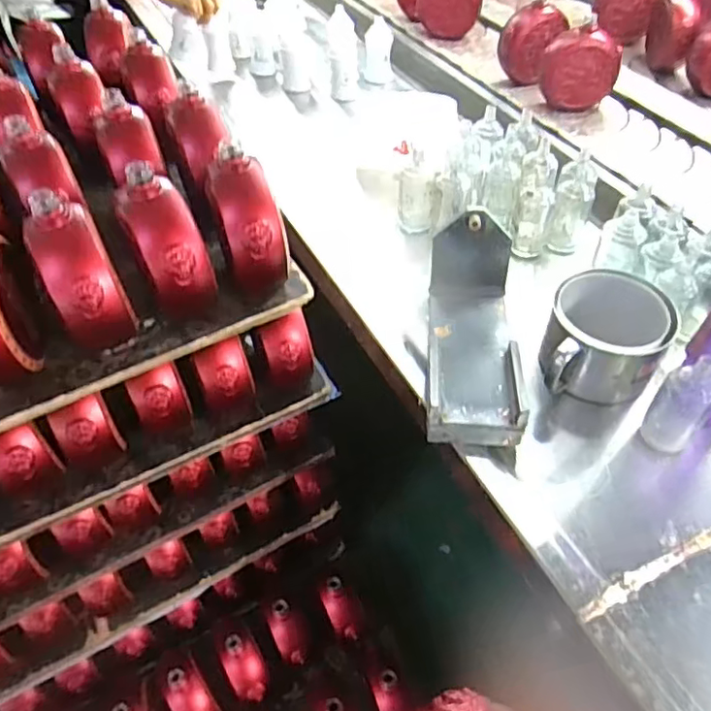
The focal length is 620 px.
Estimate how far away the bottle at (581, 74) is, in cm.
112.9
